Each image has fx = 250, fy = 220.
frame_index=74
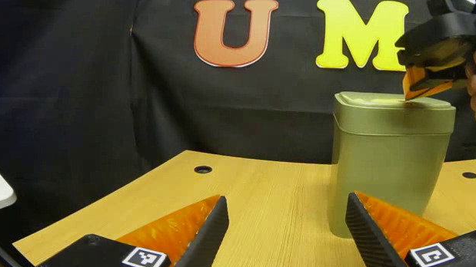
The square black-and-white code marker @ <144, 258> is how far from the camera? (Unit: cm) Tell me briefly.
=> The square black-and-white code marker @ <144, 258> sits about 8.2 cm away.
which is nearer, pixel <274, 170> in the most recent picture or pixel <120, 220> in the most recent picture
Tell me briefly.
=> Pixel <120, 220> in the most recent picture is closest.
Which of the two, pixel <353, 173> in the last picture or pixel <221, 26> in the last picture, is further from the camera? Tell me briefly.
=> That would be pixel <221, 26> in the last picture.
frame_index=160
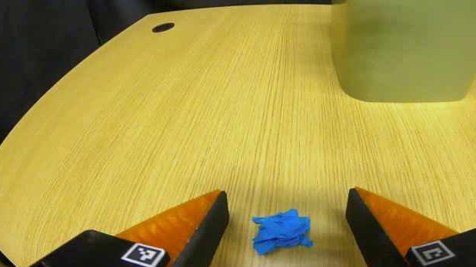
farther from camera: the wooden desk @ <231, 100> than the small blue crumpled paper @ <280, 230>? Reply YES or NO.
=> YES
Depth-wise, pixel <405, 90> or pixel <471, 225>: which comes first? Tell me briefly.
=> Pixel <471, 225>, by the look of it.
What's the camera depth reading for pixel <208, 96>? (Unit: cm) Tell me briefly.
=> About 27.2 cm.
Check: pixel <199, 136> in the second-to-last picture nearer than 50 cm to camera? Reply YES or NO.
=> NO
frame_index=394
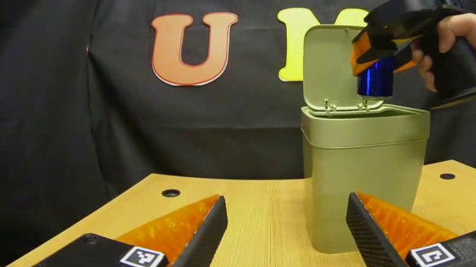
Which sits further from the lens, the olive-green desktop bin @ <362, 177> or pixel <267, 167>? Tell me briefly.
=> My answer is pixel <267, 167>.
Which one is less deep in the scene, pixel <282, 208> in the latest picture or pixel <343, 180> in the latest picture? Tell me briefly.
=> Pixel <343, 180> in the latest picture is the nearer one.
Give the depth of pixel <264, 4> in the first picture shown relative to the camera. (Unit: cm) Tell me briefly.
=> Roughly 72.6 cm from the viewpoint.
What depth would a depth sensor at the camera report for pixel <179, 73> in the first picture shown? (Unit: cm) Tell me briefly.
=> About 82.2 cm from the camera.
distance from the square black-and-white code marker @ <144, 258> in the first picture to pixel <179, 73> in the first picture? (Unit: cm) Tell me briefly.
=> Roughly 81.0 cm in a straight line.
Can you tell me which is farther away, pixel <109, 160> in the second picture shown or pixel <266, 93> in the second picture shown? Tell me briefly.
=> That would be pixel <266, 93> in the second picture shown.
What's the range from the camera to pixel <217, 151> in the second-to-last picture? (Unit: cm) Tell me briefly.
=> I'd estimate 21.6 cm.
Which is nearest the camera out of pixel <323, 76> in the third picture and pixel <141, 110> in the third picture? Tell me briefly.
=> The nearer one is pixel <323, 76> in the third picture.
